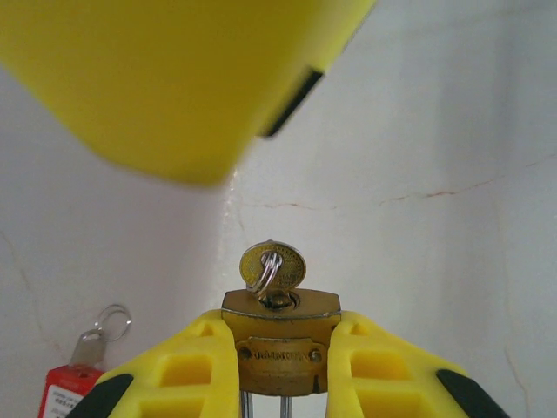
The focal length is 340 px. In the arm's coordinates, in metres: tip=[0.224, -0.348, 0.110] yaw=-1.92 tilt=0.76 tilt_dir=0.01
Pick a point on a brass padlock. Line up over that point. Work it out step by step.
Brass padlock: pixel (280, 348)
Going straight down, the gripper lands at: (284, 335)
Error right in the image ≈ 0.003 m
Error up in the image ≈ -0.001 m
Image right, in the arm's axes = (cos(yaw), sin(yaw)) = (cos(-1.92), sin(-1.92)) = (-0.342, -0.940)
Image up, in the arm's axes = (-sin(yaw), cos(yaw)) = (0.940, -0.342)
Move = error right * image right + error up * image up = 0.003 * (-0.342, -0.940) + (-0.001) * (0.940, -0.342) = (-0.002, -0.002) m
Goal = tip + move = (0.224, -0.348) + (-0.002, -0.002) = (0.222, -0.350) m
Distance to move = sqrt((-0.002)^2 + (-0.002)^2) = 0.003 m
Lined up already (within 0.02 m)? 0.003 < 0.02, so yes
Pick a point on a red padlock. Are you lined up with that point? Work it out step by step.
Red padlock: pixel (72, 394)
Going straight down, the gripper lands at: (284, 335)
Error right in the image ≈ -0.151 m
Error up in the image ≈ -0.043 m
Image right, in the arm's axes = (cos(yaw), sin(yaw)) = (cos(-1.92), sin(-1.92)) = (-0.342, -0.940)
Image up, in the arm's axes = (-sin(yaw), cos(yaw)) = (0.940, -0.342)
Move = error right * image right + error up * image up = -0.151 * (-0.342, -0.940) + (-0.043) * (0.940, -0.342) = (0.011, 0.157) m
Goal = tip + move = (0.224, -0.348) + (0.011, 0.157) = (0.235, -0.191) m
Distance to move = sqrt(0.011^2 + 0.157^2) = 0.157 m
Lined up (within 0.02 m)? 0.157 >= 0.02, so no
